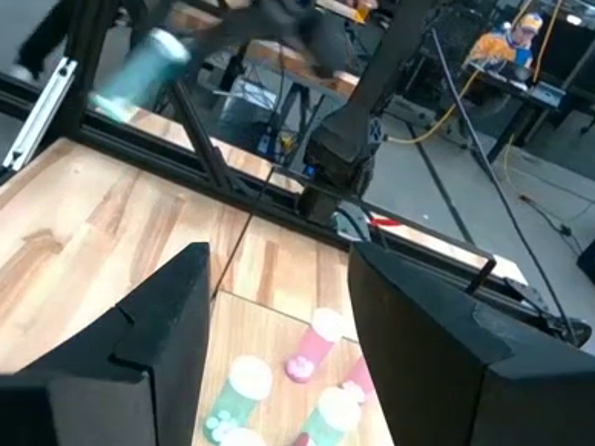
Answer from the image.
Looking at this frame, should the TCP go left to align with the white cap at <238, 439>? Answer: yes
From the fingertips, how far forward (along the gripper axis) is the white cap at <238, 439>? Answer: Approx. 10.4 centimetres.
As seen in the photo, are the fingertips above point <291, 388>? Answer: Yes.
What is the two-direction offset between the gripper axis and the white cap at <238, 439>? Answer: 1.4 centimetres to the left / 16.5 centimetres down.
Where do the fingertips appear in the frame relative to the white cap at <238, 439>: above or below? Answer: Above.
